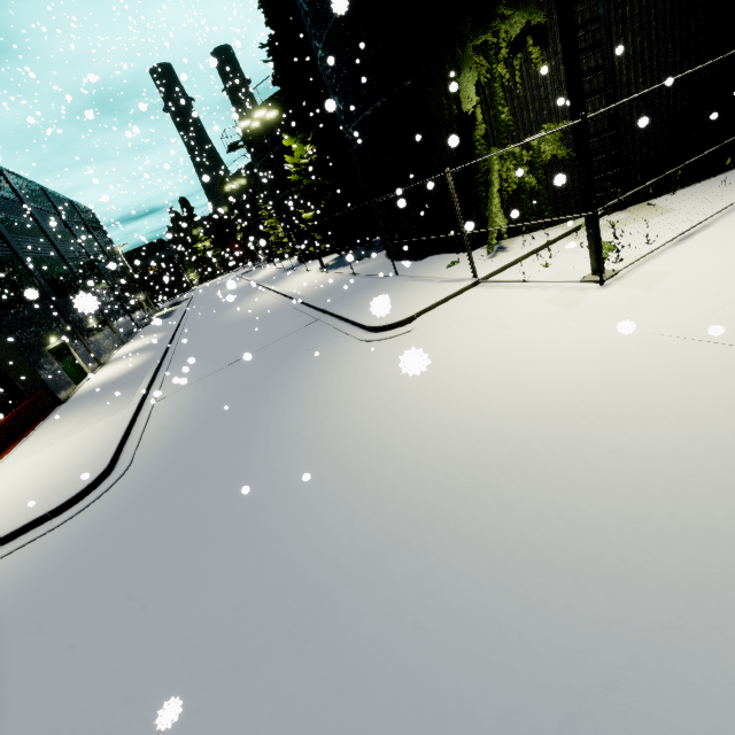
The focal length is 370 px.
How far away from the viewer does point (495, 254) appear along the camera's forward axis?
39.5ft

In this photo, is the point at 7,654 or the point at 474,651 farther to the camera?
the point at 7,654

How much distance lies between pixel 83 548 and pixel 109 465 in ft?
9.03

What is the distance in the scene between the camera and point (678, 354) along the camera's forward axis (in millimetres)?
5082

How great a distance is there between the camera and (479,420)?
17.9 ft

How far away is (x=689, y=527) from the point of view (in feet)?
10.4

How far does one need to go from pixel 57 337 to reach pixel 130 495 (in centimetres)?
2077

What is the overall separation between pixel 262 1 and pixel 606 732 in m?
30.8

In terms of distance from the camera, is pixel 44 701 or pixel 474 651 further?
pixel 44 701

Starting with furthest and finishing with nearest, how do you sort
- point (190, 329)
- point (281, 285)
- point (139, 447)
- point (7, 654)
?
1. point (281, 285)
2. point (190, 329)
3. point (139, 447)
4. point (7, 654)

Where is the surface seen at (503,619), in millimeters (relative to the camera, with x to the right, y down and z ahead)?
(1145, 2121, 3092)

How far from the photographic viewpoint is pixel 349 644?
337cm

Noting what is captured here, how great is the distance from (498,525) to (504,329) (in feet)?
15.9

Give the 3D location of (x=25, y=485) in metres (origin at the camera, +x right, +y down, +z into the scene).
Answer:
(-9.06, 3.12, 9.74)

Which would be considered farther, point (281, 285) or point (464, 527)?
point (281, 285)

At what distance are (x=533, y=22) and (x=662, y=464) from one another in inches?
465

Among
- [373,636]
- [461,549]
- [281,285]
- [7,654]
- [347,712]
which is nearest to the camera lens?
[347,712]

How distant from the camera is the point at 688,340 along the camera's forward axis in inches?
207

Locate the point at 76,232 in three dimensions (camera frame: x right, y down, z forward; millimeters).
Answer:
(-29014, -13448, 36625)

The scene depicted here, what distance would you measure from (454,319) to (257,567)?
680cm

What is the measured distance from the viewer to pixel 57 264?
1117 inches

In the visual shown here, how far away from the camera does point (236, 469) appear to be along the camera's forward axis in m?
6.88

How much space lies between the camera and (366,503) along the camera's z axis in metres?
4.83
